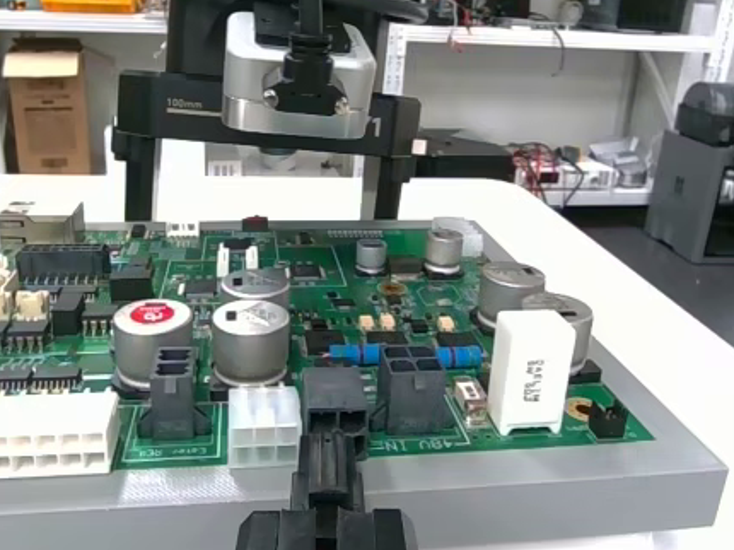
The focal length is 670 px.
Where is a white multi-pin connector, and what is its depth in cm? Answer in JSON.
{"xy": [24, 432], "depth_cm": 13.0}
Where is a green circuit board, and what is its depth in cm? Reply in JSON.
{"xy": [332, 286], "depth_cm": 21.9}
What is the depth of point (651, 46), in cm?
248.8
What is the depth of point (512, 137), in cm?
293.5
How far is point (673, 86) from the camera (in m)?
2.780
